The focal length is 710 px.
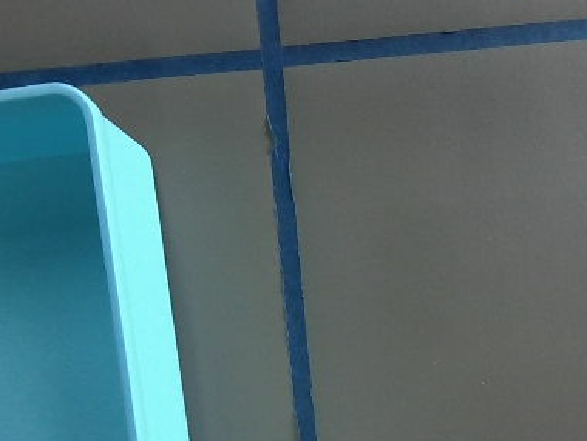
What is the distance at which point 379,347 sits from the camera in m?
0.362

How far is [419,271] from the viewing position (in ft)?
1.183

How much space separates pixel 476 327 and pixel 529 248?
0.159 feet

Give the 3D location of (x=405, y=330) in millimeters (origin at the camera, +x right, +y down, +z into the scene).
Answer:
(57, 56, 361)

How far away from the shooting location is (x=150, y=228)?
344 mm

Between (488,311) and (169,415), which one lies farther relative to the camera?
(488,311)

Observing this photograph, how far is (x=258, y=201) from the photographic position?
36.7cm

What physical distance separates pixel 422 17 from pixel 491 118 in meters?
0.062

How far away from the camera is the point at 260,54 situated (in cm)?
36.8

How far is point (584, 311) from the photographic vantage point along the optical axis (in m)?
0.354

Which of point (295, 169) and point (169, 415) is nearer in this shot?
point (169, 415)

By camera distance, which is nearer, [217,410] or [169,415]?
[169,415]

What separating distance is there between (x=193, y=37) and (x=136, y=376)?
0.586ft

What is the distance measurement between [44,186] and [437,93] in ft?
0.669

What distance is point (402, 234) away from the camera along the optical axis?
0.362 m

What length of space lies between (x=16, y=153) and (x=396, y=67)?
19.0 cm

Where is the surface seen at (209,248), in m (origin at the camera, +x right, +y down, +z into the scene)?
(-0.042, 0.014, 0.369)

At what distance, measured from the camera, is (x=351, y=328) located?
1.192 feet

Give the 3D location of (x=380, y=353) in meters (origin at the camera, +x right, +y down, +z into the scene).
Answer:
(0.045, 0.068, 0.362)

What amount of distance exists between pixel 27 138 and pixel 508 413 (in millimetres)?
266

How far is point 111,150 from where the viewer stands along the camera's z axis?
0.951 feet
